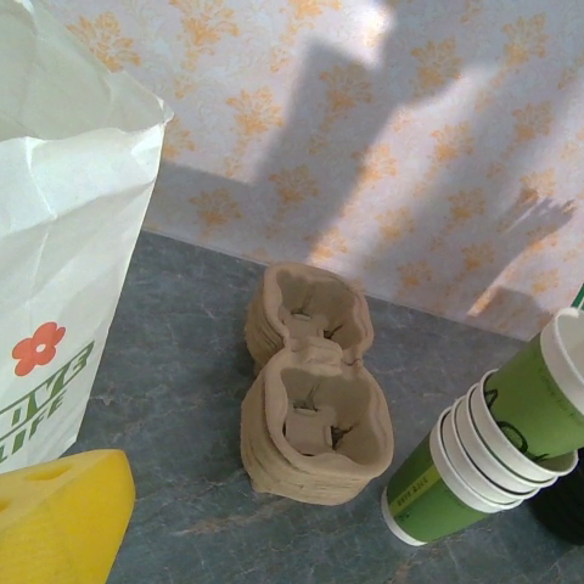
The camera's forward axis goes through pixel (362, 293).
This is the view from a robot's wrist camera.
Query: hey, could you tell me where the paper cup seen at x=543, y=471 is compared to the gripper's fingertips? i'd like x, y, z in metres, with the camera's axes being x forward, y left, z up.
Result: (0.228, -0.121, -0.086)
